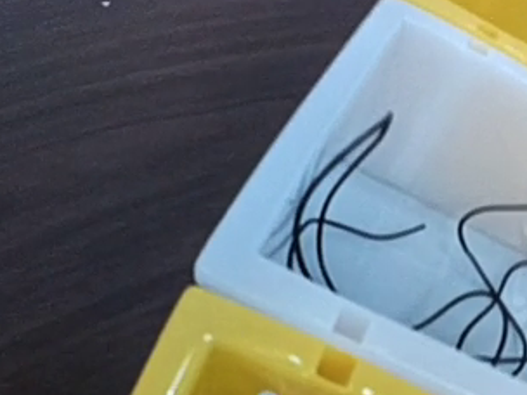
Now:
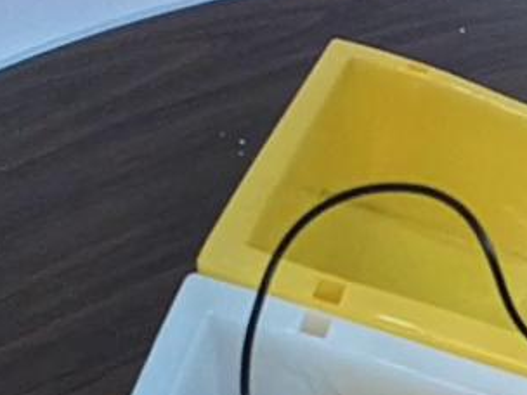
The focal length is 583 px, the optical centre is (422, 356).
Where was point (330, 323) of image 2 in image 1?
[488, 48]
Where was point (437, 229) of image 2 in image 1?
hidden
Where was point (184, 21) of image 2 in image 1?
out of view
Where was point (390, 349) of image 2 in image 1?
out of view
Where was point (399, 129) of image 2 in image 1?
out of view
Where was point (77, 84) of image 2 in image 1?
out of view
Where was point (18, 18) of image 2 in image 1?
out of view
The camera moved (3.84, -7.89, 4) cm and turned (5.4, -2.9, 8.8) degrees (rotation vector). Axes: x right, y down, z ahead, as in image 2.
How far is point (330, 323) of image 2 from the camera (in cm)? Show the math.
Match in image 1: (488, 48)
Lens distortion: too large to triangulate
Depth by eye ≈ 14.0 cm
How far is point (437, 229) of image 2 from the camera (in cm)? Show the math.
Match in image 1: hidden, so can't triangulate
Depth by eye ≈ 26.6 cm
